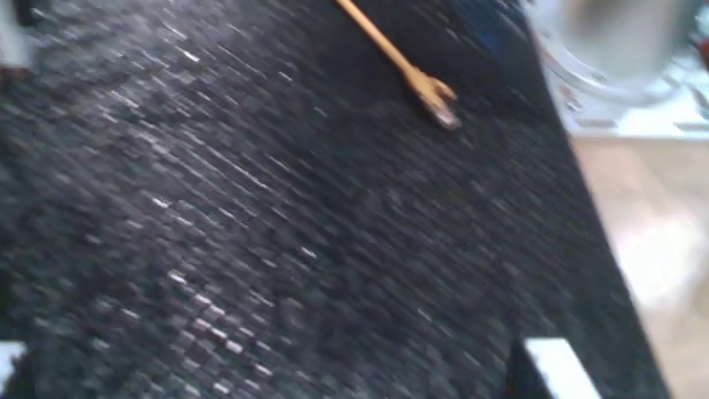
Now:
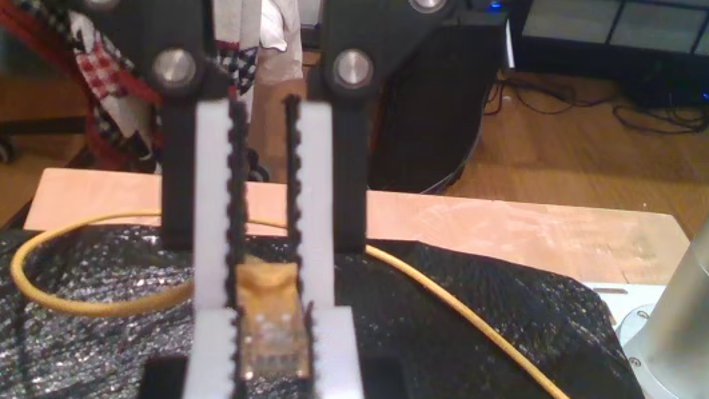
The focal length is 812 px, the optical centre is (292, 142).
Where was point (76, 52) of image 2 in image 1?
out of view
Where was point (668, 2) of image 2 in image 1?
out of view
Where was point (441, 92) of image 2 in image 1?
out of view
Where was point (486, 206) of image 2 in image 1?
out of view
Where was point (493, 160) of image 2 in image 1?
out of view
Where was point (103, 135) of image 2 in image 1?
out of view
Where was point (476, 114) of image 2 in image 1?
out of view
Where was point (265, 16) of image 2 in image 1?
out of view
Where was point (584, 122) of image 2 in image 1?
out of view
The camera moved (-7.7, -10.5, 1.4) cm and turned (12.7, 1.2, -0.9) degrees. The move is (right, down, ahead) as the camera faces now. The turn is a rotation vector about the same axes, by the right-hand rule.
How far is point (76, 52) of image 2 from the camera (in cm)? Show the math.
Match in image 1: out of view, so can't triangulate
Depth by eye ≈ 113.9 cm
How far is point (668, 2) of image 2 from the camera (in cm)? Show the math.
Match in image 1: out of view, so can't triangulate
Depth by eye ≈ 232.5 cm
